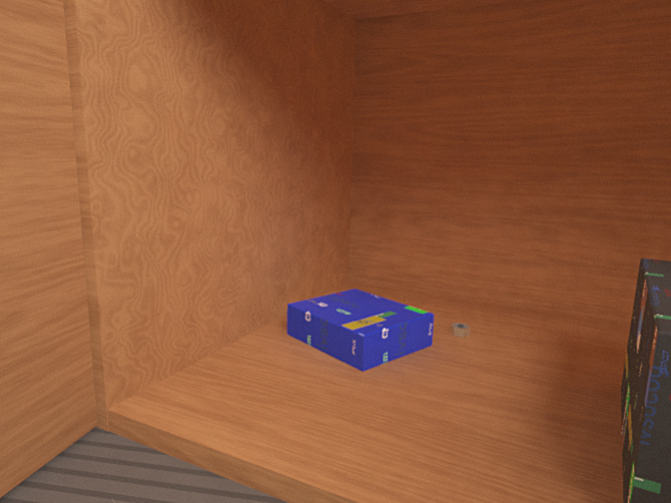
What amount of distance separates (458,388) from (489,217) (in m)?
0.21

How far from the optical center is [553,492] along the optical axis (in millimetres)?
213

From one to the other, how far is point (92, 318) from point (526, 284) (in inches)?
14.30

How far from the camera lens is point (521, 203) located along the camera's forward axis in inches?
17.69

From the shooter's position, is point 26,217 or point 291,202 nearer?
point 26,217

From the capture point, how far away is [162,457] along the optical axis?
0.808ft

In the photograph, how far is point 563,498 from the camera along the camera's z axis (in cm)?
20.9

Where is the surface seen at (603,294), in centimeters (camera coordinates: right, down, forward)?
(22.9, 3.7, 43.4)

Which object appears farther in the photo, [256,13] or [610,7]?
[610,7]

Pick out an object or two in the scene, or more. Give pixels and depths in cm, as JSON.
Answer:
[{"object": "box", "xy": [359, 327], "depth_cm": 32.7}]

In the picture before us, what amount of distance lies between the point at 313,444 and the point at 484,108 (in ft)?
1.10

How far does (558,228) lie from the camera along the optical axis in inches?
17.31

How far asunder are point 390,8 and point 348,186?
168 mm

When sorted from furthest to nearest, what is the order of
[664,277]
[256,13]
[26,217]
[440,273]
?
[440,273] → [256,13] → [664,277] → [26,217]

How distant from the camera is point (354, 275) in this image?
1.756 feet

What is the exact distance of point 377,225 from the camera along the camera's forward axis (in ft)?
1.68

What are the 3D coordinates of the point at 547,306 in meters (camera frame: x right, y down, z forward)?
(0.191, 0.050, 0.455)

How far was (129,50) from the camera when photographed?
0.828ft
